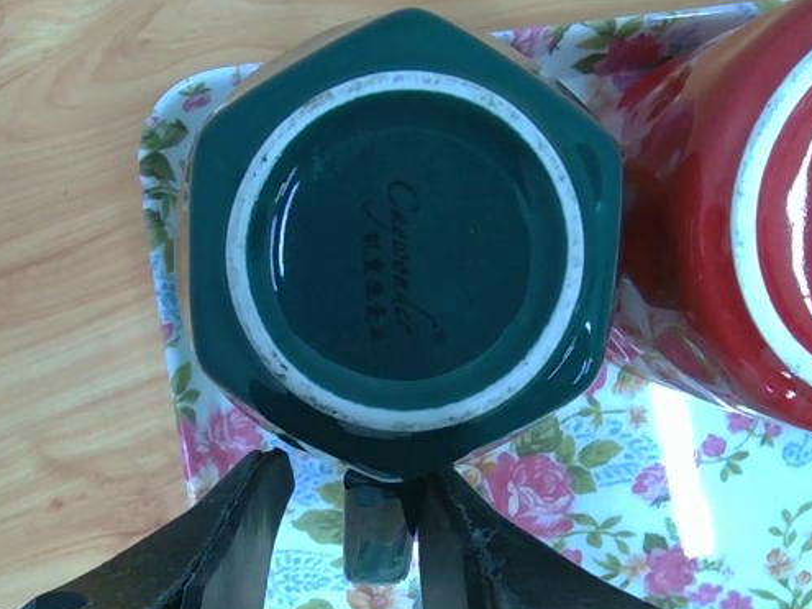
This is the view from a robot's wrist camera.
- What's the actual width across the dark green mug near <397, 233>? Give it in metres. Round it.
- 0.07 m
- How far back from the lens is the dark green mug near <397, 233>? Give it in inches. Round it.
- 4 in
